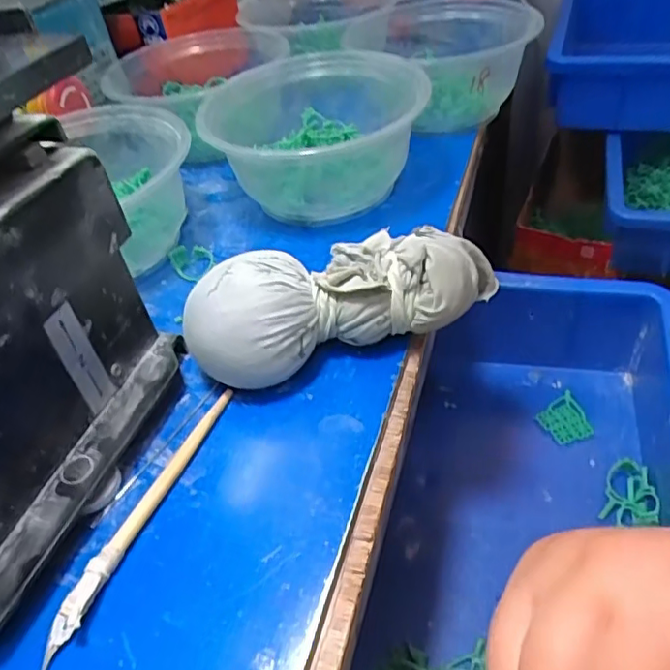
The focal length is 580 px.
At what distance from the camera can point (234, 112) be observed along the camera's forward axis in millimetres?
394

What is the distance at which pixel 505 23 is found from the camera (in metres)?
0.429

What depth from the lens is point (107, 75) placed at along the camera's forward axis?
0.425 m

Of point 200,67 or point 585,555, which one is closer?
point 585,555

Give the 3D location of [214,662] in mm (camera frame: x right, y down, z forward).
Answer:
(-38, 103, 184)

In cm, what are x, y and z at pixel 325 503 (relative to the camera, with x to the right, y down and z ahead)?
(-0.3, 6.3, 21.9)

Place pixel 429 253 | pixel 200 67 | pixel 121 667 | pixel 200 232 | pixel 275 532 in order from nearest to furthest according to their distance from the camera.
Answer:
1. pixel 121 667
2. pixel 275 532
3. pixel 429 253
4. pixel 200 232
5. pixel 200 67

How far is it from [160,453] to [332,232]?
6.46 inches

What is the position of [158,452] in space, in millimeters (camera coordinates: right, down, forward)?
(-74, 50, 246)

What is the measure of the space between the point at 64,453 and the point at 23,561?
4.2cm

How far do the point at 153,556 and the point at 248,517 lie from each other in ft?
0.118

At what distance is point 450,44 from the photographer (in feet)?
1.728

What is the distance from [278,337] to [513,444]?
0.209 metres

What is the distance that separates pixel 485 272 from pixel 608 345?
157 mm

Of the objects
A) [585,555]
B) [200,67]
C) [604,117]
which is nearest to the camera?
[585,555]

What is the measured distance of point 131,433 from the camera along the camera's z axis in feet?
0.780

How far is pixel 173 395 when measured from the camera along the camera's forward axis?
0.269 m

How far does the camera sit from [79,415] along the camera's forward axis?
23.5cm

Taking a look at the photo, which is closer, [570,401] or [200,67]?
[570,401]

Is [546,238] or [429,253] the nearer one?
[429,253]

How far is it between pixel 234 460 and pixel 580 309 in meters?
0.256

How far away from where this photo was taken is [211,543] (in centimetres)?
21.4

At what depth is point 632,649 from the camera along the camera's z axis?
0.117m
